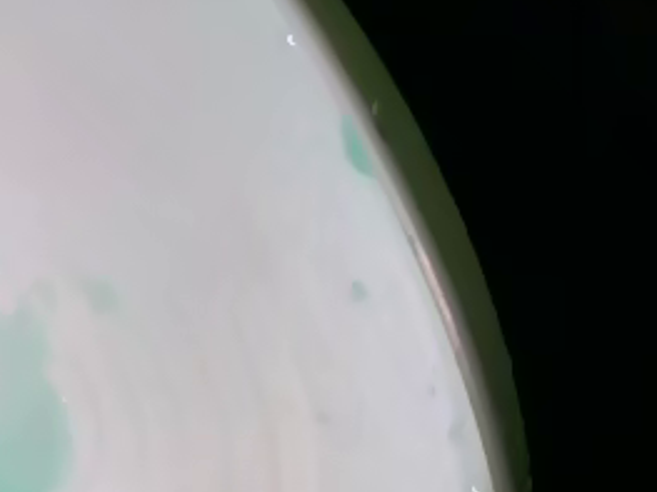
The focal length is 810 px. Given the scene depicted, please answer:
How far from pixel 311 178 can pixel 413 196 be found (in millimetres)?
13

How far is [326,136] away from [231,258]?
0.02m

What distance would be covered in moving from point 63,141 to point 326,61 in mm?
40

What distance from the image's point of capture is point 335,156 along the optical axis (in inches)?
3.48

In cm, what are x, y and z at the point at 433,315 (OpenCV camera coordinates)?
(1.1, 0.7, 8.6)

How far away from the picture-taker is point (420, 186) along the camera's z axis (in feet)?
0.27

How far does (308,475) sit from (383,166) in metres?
0.04

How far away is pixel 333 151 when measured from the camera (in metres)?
0.09

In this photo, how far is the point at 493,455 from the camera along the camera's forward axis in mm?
82

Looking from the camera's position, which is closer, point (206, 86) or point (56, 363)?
point (206, 86)

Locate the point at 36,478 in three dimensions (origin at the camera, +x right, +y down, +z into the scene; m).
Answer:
(-0.046, 0.037, 0.139)

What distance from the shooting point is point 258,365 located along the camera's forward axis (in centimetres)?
10.5

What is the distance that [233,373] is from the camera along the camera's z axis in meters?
0.11

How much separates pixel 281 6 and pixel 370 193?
0.02m

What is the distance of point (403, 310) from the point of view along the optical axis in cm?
8.9

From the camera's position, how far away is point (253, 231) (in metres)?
0.10

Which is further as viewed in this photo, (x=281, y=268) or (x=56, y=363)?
(x=56, y=363)

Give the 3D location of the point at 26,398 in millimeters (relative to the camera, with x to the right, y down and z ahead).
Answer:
(-44, 23, 132)

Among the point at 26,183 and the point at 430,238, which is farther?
the point at 26,183

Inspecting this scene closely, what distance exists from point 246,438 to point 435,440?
3.0cm

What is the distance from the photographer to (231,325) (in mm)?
105
